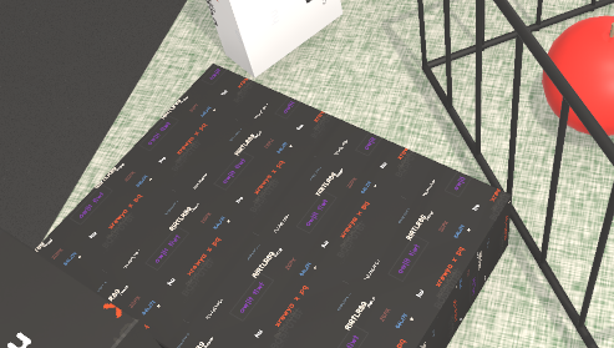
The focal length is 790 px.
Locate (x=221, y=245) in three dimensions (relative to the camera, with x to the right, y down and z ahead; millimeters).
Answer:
(-48, 40, 448)

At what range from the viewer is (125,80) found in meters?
1.81

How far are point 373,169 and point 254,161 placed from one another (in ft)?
0.24

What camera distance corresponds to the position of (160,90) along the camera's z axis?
60.9cm

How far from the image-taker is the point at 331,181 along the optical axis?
460mm

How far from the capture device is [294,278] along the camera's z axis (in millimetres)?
427

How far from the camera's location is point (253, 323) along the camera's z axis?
1.365 ft

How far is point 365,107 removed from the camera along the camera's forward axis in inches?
22.24

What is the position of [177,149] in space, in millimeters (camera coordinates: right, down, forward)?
(-80, -15, 495)

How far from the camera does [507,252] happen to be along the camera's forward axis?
18.82 inches

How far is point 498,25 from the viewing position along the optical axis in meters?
0.59

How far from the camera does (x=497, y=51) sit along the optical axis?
0.57 metres

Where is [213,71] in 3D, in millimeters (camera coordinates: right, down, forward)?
(-62, -68, 529)

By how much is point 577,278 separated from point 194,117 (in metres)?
0.26
